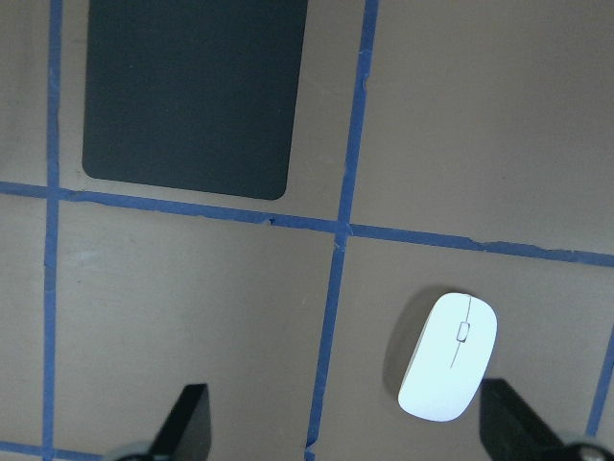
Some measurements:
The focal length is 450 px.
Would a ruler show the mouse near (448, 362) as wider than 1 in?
Yes.
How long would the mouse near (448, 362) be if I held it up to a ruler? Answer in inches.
4.4 in.
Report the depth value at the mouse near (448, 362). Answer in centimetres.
35.6 cm.
